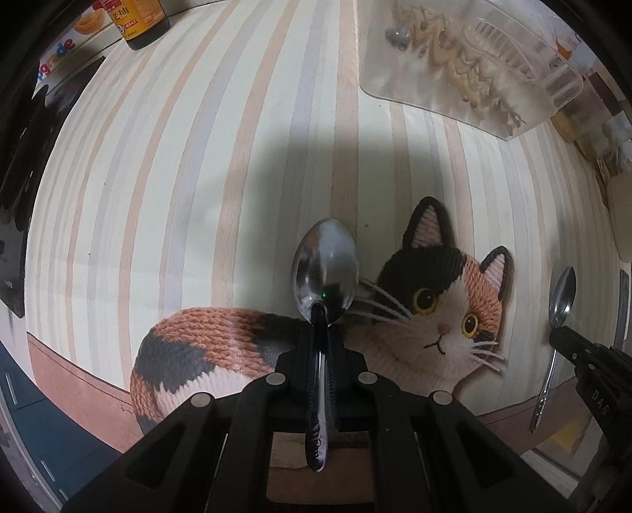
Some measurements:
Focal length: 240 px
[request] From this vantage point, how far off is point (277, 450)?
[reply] 12.2cm
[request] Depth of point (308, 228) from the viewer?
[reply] 13.3cm
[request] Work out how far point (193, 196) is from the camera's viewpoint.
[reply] 13.3cm
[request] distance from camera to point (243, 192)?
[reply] 13.4cm
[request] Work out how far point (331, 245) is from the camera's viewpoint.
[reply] 12.9cm
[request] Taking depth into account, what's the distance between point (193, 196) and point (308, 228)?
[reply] 7.6cm
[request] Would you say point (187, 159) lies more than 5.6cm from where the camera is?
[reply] yes
